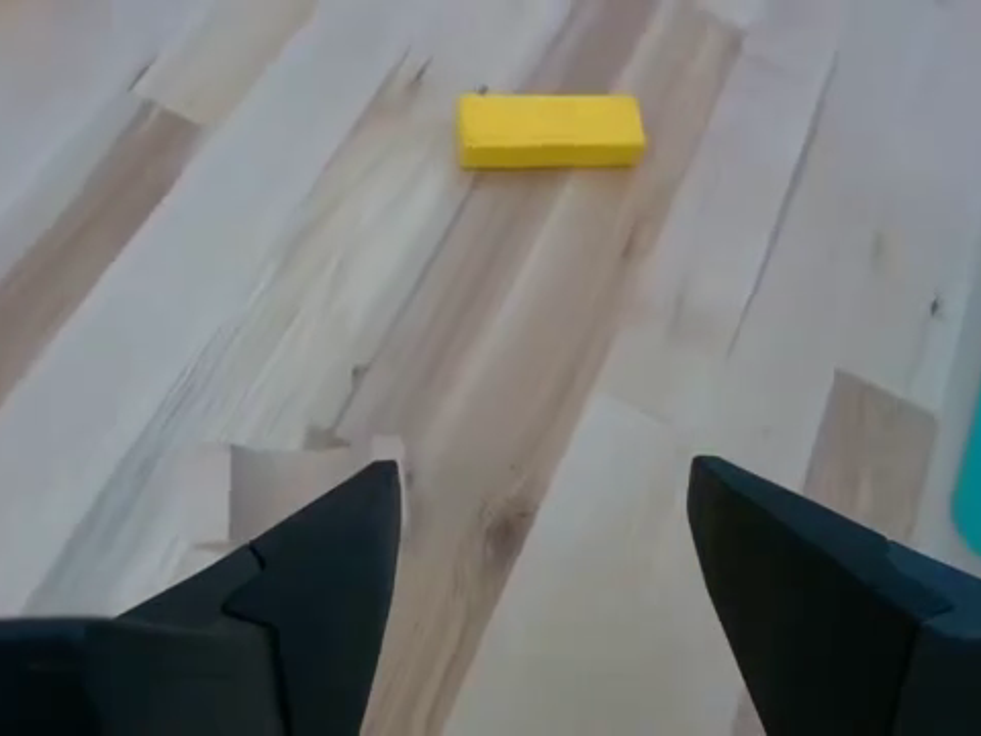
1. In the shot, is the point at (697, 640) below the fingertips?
Yes.
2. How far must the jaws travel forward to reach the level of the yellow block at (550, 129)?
18.4 cm in the pointing direction.
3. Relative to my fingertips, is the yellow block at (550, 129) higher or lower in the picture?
The yellow block at (550, 129) is higher in the picture.
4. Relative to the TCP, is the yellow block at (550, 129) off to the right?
Yes.
